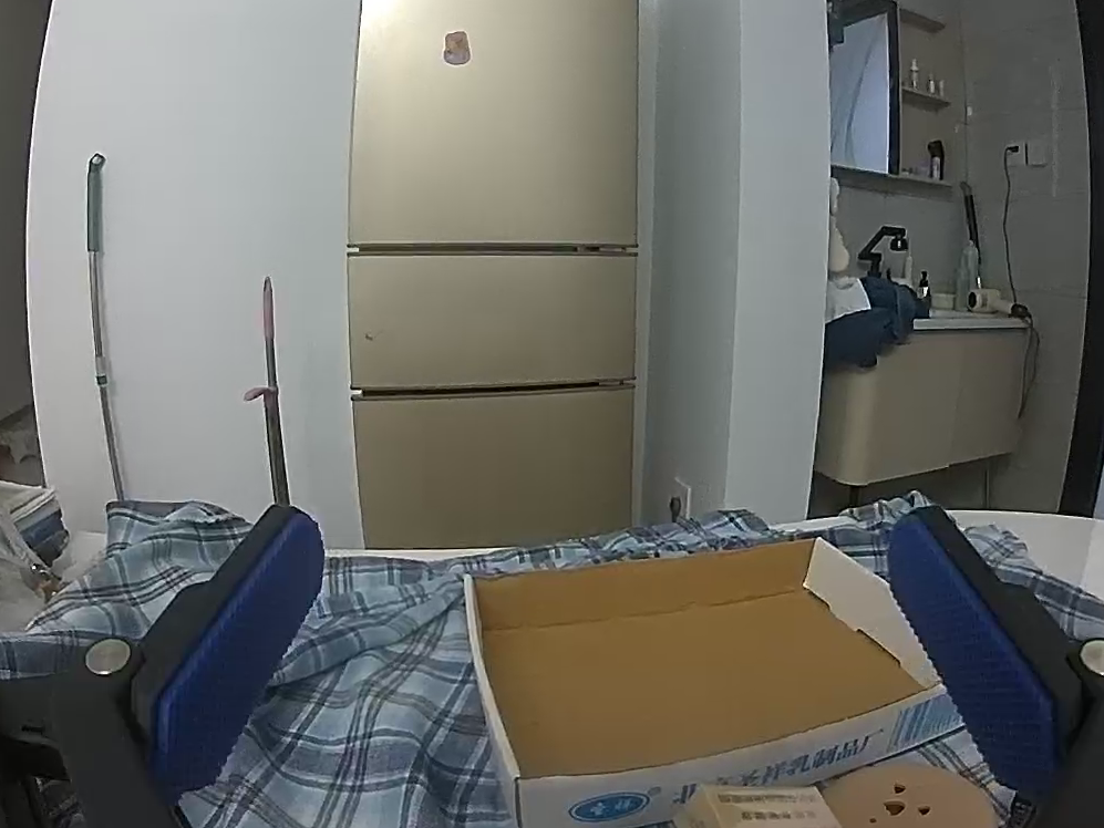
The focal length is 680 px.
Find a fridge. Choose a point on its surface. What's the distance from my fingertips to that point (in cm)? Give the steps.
Where the fingertips would meet: pixel (606, 490), depth ≈ 13.1 cm
Fridge: pixel (494, 147), depth ≈ 114.8 cm
Forward = object depth - fingertip depth = 114.8 - 13.1 = 101.7 cm
Right of the fingertips ≈ -19.7 cm
Down from the fingertips ≈ -32.2 cm
Total distance = √(forward² + right² + down²) = √(101.7² + (-19.7)² + (-32.2)²) = 108.5 cm
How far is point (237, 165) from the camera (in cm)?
143.3
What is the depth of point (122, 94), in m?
1.308
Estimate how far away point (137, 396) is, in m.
1.390
